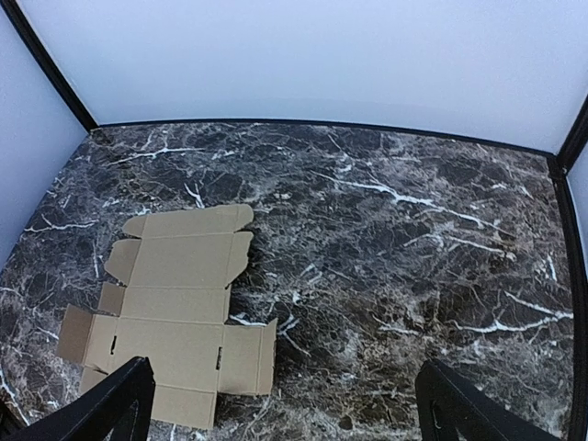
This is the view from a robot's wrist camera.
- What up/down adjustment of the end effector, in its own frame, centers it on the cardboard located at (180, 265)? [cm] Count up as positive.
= -16.9
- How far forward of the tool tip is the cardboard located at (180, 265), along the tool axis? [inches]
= 12.5
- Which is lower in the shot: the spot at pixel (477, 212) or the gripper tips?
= the gripper tips
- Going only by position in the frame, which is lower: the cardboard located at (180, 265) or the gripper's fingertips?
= the gripper's fingertips
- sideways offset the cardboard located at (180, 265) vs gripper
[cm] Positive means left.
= 16.0
